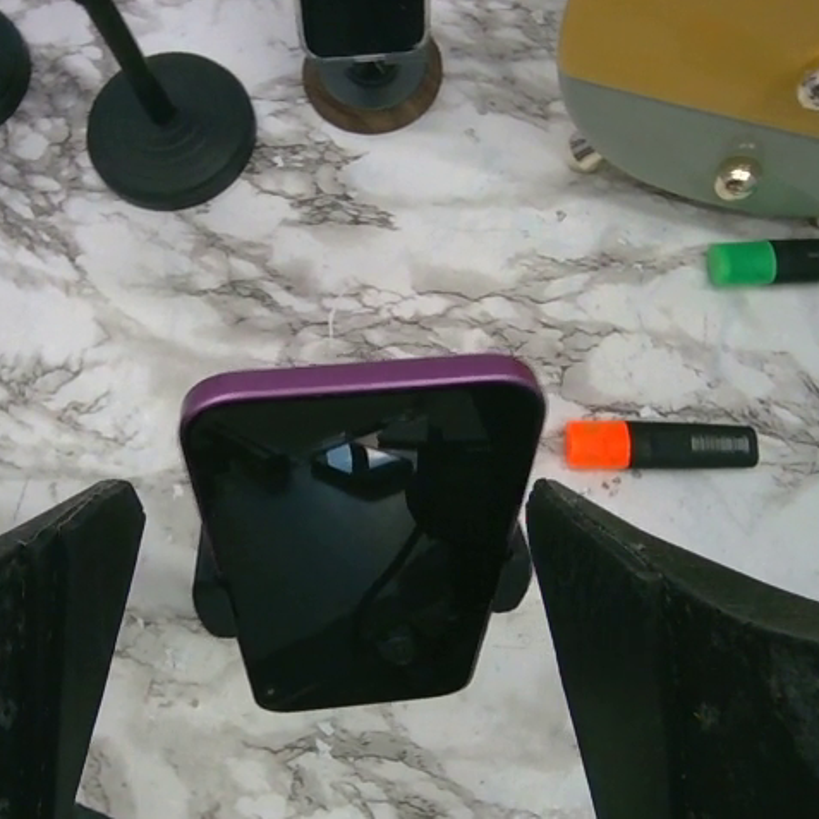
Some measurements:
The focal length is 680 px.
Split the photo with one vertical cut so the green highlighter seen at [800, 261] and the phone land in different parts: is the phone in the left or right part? left
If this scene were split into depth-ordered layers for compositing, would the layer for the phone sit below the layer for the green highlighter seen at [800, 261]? no
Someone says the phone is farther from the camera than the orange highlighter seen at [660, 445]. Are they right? no
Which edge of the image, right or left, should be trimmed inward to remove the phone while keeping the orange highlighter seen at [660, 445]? left
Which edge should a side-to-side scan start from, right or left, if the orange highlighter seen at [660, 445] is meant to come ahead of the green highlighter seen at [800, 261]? left
